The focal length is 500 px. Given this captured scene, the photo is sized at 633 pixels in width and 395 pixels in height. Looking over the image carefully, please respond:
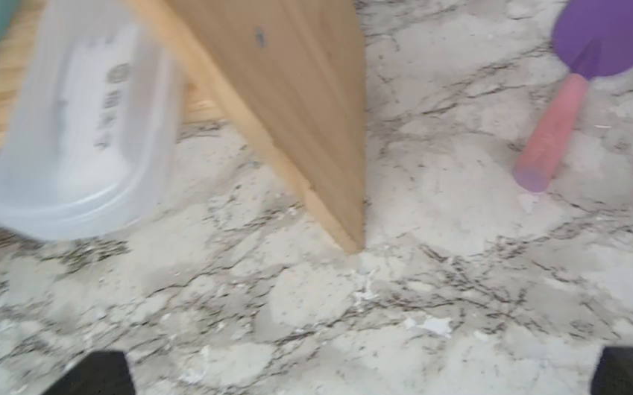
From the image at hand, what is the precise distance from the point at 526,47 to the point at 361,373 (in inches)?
11.03

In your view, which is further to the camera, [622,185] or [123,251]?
[123,251]

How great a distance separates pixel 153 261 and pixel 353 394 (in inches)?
7.92

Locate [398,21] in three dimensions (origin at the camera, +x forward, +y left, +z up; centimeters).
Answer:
(46.4, -8.1, 16.1)

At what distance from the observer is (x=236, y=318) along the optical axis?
0.412 m

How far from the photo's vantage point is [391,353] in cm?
36.7

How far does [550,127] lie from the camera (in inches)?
13.90

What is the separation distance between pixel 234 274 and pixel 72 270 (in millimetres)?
161

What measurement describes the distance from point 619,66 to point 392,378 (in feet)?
0.926

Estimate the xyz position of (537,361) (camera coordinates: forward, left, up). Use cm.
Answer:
(33.5, -14.3, -9.5)

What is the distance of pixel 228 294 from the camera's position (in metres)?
0.422

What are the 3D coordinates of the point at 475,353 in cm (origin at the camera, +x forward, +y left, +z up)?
(34.9, -10.7, -9.3)

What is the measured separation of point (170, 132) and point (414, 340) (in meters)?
0.234

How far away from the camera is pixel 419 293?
374 millimetres

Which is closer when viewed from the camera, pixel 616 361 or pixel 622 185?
pixel 616 361

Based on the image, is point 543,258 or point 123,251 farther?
point 123,251

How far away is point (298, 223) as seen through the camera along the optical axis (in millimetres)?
425

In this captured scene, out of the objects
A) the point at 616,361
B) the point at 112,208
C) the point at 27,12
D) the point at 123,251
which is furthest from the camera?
the point at 123,251

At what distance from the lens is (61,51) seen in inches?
9.12

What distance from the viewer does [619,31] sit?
0.381m

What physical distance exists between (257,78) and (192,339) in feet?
0.827

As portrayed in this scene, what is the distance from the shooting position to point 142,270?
45.6 centimetres

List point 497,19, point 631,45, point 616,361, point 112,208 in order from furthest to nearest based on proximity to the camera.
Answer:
1. point 497,19
2. point 631,45
3. point 112,208
4. point 616,361
